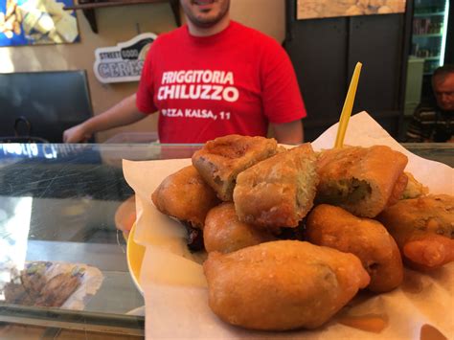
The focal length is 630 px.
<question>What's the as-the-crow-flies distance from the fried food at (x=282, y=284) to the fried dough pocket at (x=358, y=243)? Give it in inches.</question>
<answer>roughly 2.4 in</answer>
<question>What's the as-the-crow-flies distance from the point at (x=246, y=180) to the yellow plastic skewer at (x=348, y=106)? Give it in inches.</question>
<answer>roughly 5.5 in</answer>
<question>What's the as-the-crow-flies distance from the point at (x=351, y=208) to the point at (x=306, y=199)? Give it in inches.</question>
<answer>roughly 1.2 in</answer>
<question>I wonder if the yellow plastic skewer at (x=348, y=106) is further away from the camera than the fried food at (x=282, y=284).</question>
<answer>yes</answer>
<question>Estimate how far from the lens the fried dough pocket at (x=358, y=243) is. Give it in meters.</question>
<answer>roughly 0.372 m</answer>
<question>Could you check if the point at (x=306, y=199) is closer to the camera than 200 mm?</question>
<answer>no</answer>
